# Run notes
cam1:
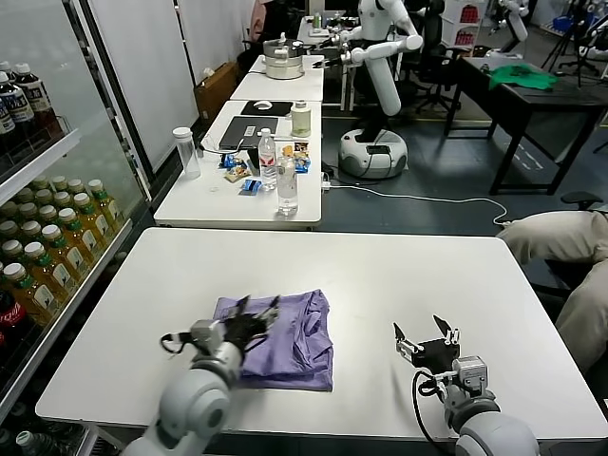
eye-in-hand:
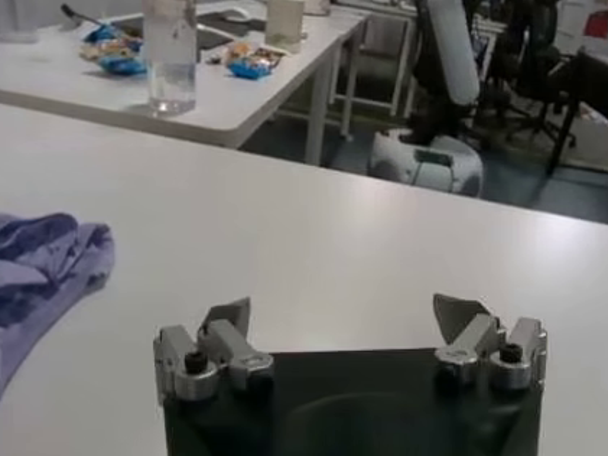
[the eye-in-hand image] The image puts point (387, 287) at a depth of 16.0 inches.
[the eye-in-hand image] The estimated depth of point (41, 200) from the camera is 18.7 inches.
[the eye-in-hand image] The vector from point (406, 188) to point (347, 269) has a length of 8.0 inches.
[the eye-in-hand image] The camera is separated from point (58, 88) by 30.1 inches.
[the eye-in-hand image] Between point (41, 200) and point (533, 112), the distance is 155.7 inches.
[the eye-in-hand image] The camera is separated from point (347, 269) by 16.7 inches.
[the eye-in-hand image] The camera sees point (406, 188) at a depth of 23.1 inches.
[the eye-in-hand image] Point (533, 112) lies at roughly 145.6 inches from the camera.
